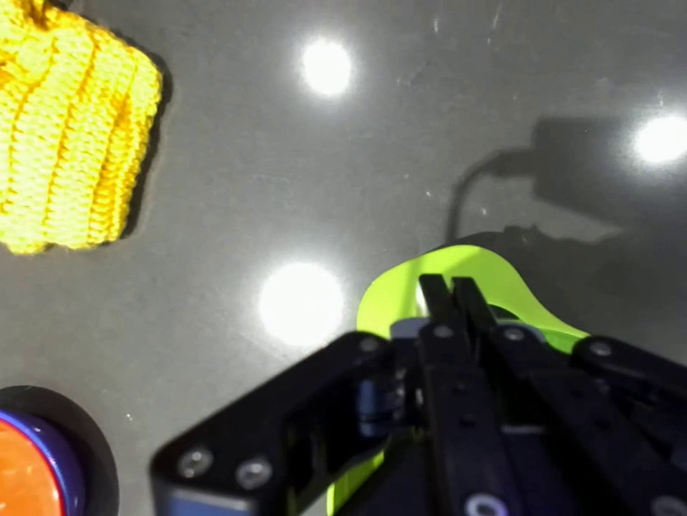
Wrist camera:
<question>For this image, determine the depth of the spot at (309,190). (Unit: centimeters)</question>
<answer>36.1 centimeters.</answer>
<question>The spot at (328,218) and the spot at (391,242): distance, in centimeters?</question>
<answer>4.6 centimeters.</answer>
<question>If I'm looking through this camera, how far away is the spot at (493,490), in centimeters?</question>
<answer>7.1 centimeters.</answer>
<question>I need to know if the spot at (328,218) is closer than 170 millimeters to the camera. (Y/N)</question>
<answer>N.</answer>
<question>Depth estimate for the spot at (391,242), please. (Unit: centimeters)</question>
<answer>35.4 centimeters.</answer>
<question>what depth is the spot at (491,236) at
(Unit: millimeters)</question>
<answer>344 millimeters.</answer>
